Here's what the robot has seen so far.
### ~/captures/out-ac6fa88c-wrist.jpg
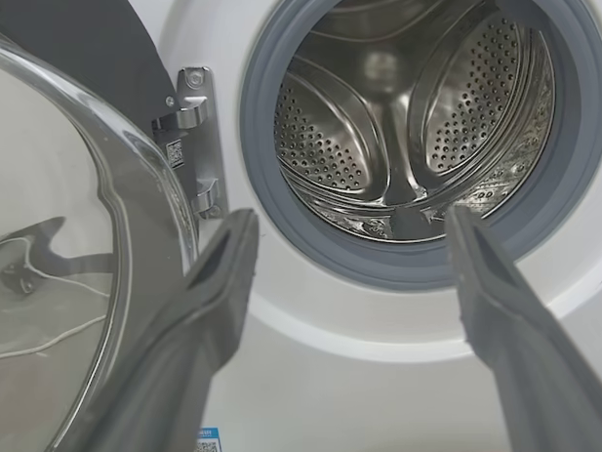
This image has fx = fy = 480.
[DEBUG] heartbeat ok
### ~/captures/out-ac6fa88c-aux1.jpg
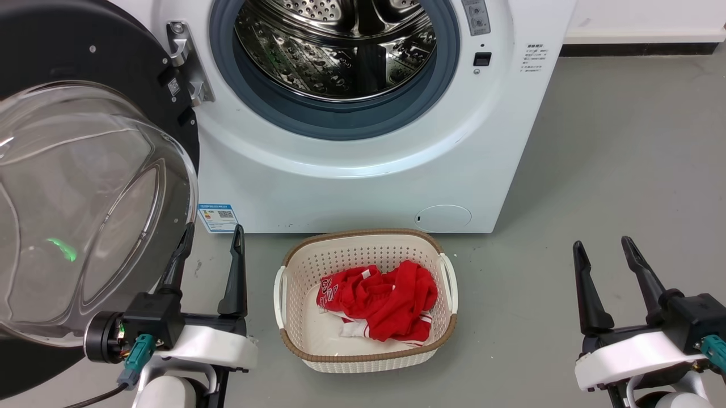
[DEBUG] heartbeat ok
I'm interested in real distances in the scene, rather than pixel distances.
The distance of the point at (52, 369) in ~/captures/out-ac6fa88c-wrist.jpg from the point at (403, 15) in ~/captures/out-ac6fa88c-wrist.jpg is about six hundred fifty-five millimetres.
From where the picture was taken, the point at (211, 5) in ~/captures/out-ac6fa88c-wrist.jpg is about three hundred ninety-seven millimetres away.
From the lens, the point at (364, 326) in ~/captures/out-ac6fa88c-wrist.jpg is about five hundred thirty-one millimetres away.
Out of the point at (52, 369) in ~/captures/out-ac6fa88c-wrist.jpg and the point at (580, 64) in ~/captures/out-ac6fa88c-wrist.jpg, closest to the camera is the point at (52, 369) in ~/captures/out-ac6fa88c-wrist.jpg.
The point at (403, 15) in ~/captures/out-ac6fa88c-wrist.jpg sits seven hundred seventeen millimetres from the camera.
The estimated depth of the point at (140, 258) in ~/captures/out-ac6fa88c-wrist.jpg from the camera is three hundred forty-two millimetres.
